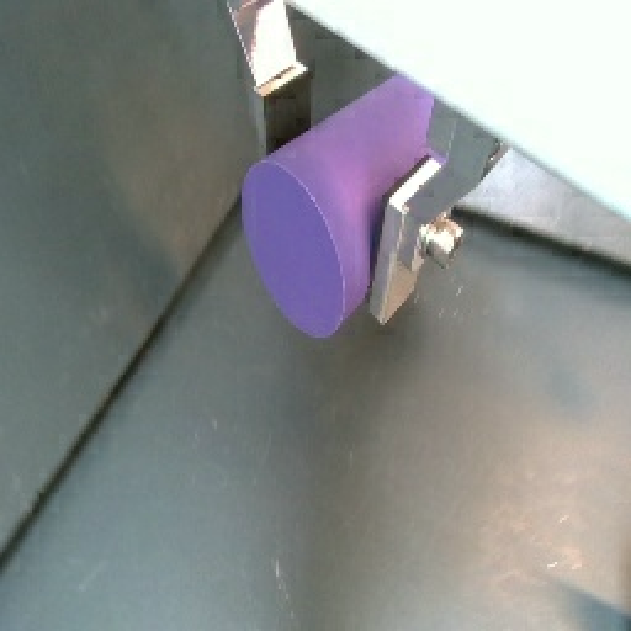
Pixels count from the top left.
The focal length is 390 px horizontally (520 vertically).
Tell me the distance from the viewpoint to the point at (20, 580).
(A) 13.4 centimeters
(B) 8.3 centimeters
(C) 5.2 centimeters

A

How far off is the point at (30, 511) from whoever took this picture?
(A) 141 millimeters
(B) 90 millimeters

A

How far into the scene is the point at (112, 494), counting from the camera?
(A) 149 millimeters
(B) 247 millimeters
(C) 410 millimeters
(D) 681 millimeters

A

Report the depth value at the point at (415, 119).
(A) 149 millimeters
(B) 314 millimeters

A

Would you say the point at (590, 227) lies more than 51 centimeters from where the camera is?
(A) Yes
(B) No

B

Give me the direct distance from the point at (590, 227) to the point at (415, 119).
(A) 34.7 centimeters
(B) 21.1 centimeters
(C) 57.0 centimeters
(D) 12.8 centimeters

D

